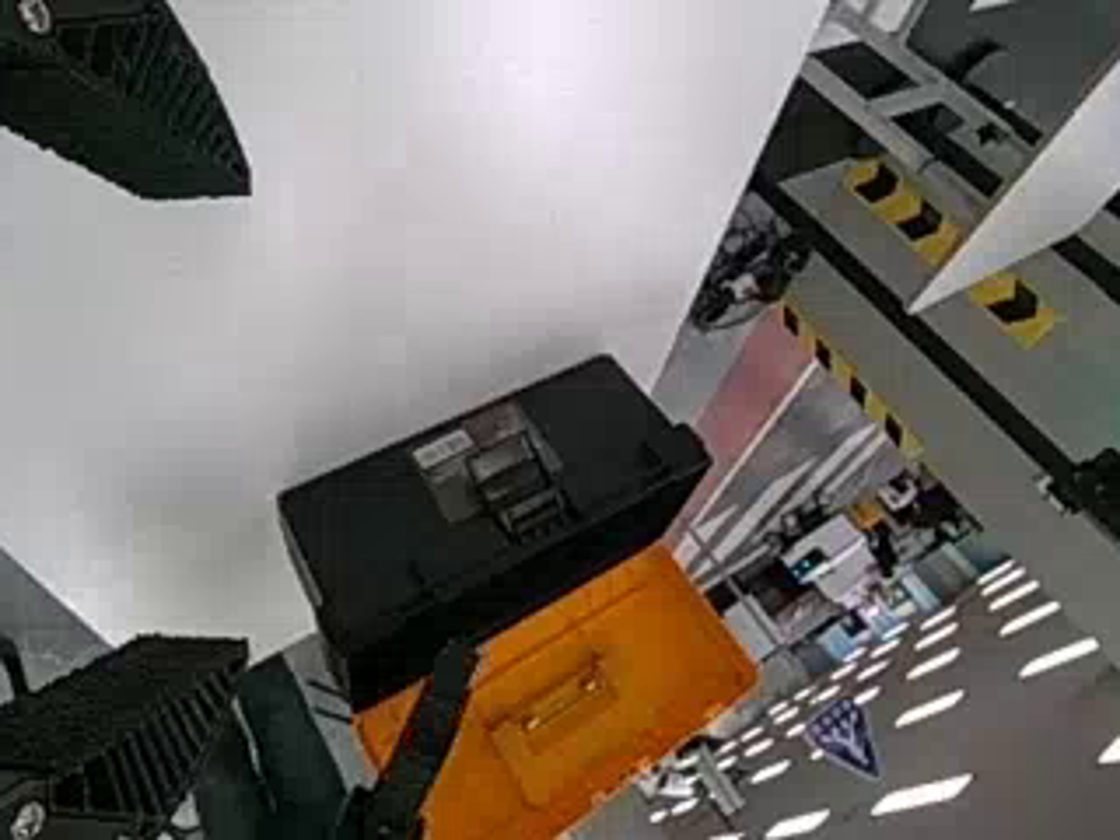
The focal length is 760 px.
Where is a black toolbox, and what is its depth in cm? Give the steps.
Pixel: (463, 526)
Edges: (314, 605), (699, 438)
Apparent span = √((699 − 314)² + (605 − 438)²) = 420 px
Physical span ≈ 34.5 cm
Distance from the camera = focal length × physical span / apparent span = 760 × 34.5 / 420 = 62.4 cm
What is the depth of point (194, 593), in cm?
64.1
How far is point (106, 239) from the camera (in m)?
0.345
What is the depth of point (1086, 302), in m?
2.219
